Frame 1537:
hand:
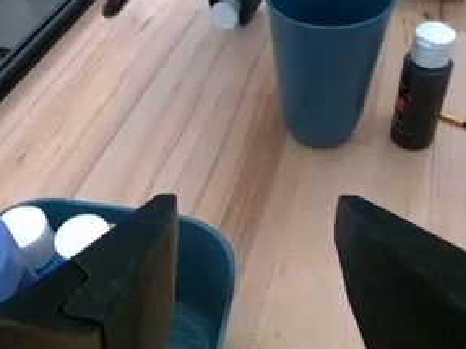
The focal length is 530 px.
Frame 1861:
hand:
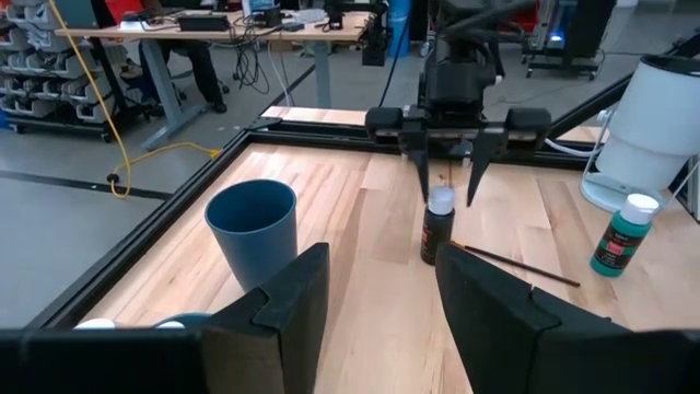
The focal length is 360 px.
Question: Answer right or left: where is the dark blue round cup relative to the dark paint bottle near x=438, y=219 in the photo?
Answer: Left

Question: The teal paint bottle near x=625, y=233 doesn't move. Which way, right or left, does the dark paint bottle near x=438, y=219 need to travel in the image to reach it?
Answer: Right

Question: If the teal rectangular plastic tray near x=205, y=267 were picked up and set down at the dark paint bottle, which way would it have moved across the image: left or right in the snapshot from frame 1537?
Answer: Right

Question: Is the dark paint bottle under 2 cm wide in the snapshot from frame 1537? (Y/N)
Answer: N

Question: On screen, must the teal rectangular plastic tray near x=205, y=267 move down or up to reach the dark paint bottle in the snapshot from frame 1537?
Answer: Up

